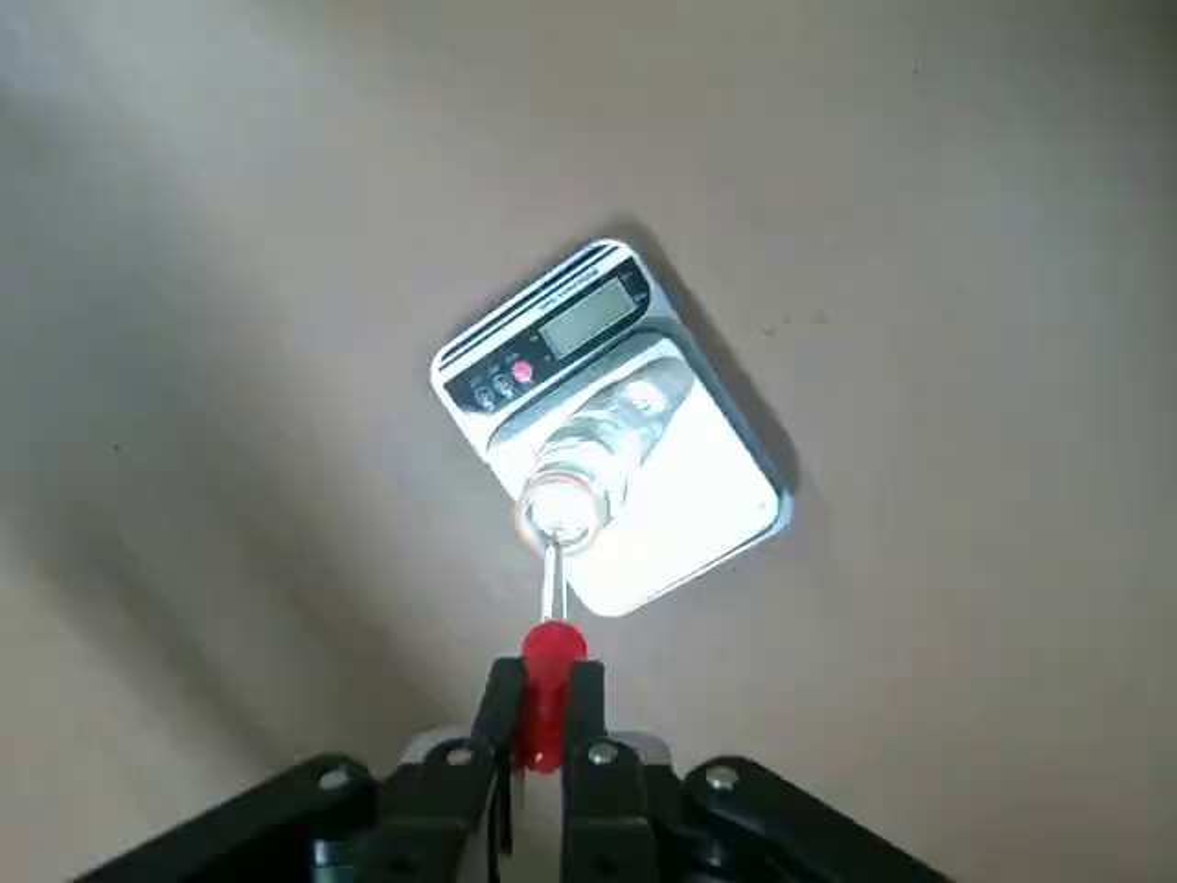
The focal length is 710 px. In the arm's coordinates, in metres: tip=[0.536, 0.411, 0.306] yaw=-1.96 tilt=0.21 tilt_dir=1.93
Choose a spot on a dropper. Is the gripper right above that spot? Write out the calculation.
Dropper: at (548, 666)
Where the gripper would land: (647, 423)
Offset right in the picture ~ 0.000 m
Offset up in the picture ~ 0.008 m (measured in the arm's xy plane; from this camera angle, the point appears below the landing spot)
Picture right, in the arm's axes = (cos(yaw), sin(yaw)) = (cos(-1.96), sin(-1.96)) = (-0.379, -0.925)
Picture up, in the arm's axes = (-sin(yaw), cos(yaw)) = (0.925, -0.379)
Move = offset right * picture right + offset up * picture up = 0.000 * (-0.379, -0.925) + 0.008 * (0.925, -0.379) = (0.007, -0.003) m
Goal = tip + move = (0.536, 0.411) + (0.007, -0.003) = (0.543, 0.408) m
Distance to move = sqrt(0.007**2 + (-0.003)**2) = 0.008 m
Lined up (within 0.02 m)? 0.008 < 0.02, so yes
